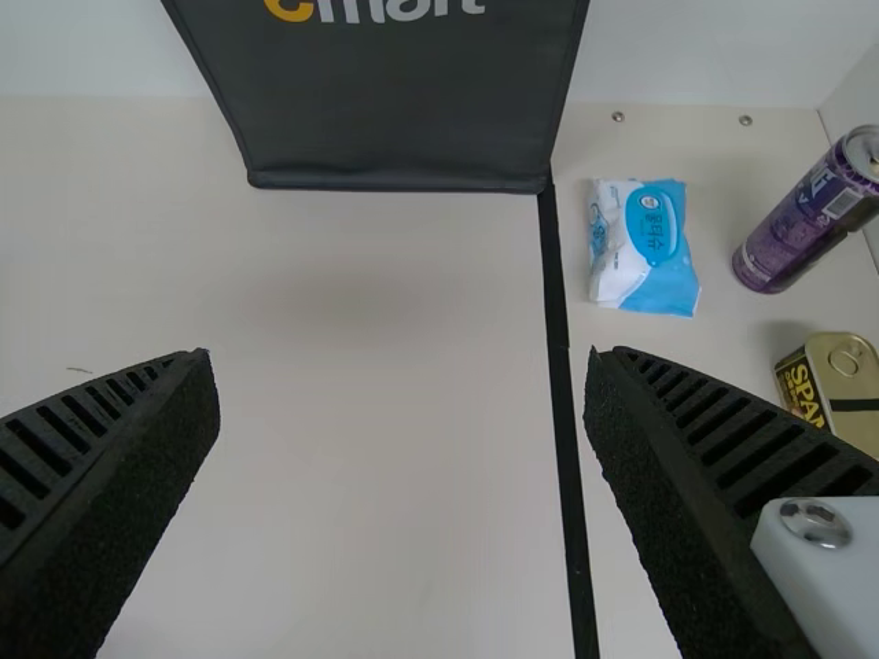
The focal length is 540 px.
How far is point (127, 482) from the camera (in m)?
0.078
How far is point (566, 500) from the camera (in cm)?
41.7
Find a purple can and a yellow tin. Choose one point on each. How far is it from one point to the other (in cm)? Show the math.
Purple can: at (804, 225), depth ≈ 41.6 cm
Yellow tin: at (830, 385), depth ≈ 41.2 cm
Offset across the image ≈ 12.5 cm
Depth offset = 41.6 - 41.2 = 0.4 cm
Straight-line distance = sqrt(offset across the image^2 + depth offset^2) = sqrt(12.5^2 + 0.4^2) = 12.5 cm
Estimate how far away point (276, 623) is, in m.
0.378
